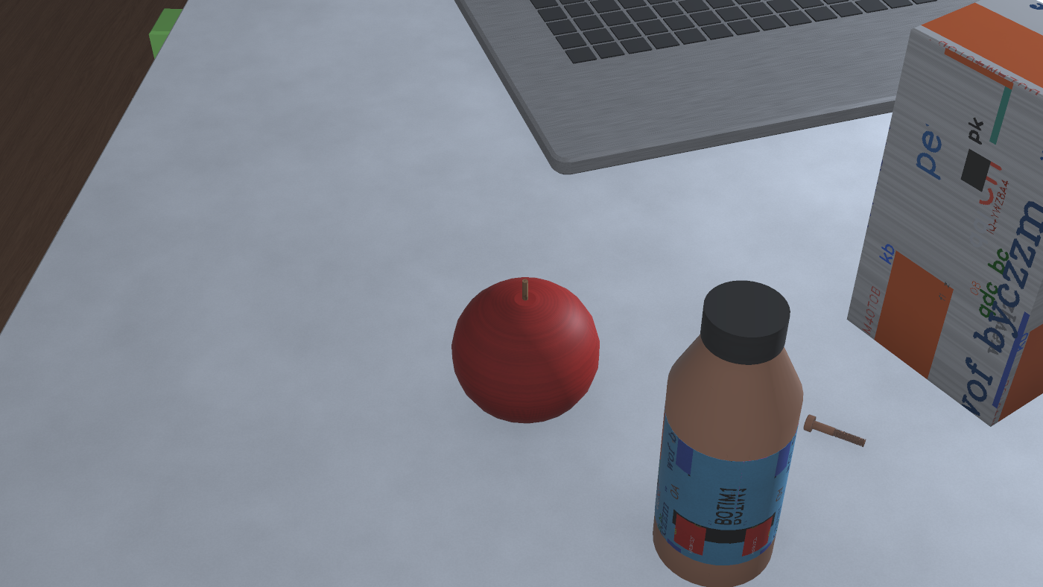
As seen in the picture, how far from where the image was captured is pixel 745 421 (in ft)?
1.43

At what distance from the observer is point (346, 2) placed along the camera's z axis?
0.87m

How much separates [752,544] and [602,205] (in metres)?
0.26

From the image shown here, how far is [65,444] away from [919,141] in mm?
401

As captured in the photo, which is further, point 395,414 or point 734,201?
point 734,201

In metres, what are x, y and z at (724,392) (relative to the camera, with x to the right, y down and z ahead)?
(0.071, 0.035, 0.433)

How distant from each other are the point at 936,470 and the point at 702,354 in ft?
0.54

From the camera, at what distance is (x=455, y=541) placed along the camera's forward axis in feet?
1.69

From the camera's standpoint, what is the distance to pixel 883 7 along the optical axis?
0.83m

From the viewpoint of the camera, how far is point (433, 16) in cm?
85.5

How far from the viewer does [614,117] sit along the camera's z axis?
0.73 m

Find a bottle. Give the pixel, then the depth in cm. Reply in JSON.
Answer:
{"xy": [728, 439], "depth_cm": 43.8}

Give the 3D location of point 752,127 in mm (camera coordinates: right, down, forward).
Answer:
(136, -98, 728)

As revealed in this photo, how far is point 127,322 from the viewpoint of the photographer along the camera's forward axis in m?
0.62

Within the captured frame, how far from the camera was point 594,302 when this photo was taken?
0.63 metres

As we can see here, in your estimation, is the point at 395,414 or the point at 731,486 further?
the point at 395,414

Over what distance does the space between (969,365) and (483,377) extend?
220 mm

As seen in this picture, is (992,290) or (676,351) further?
(676,351)
